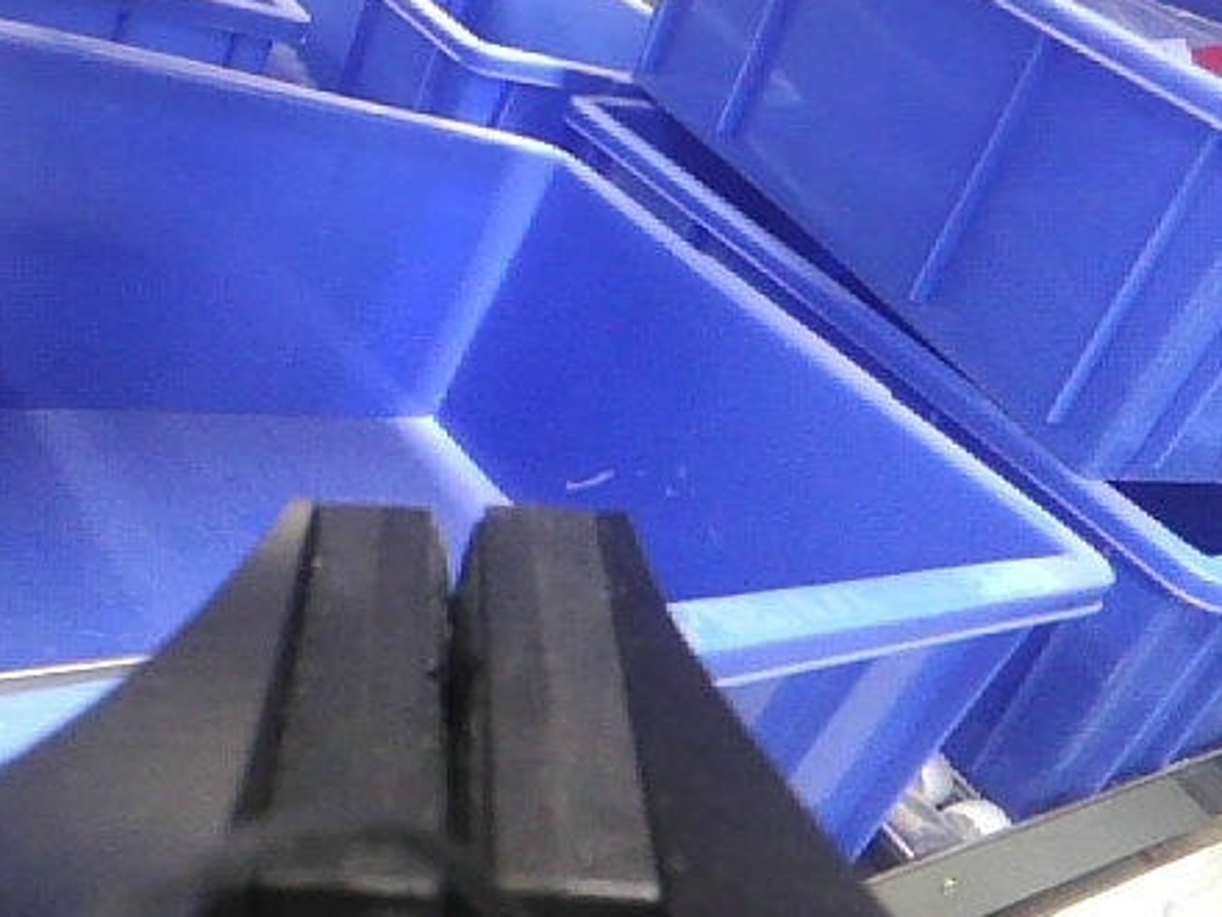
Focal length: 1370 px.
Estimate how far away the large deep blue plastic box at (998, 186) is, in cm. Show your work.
Physical size ≈ 16.7 cm
Edge pixels: (914, 327), (1101, 17)
Size in the image = √((1101 − 914)² + (327 − 17)²) = 362 px
Depth = focal length × physical size ÷ size in the image = 1370 × 16.7 ÷ 362 = 63.2 cm
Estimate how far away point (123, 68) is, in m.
0.538
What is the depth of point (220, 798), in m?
0.075
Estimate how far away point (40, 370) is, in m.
0.594
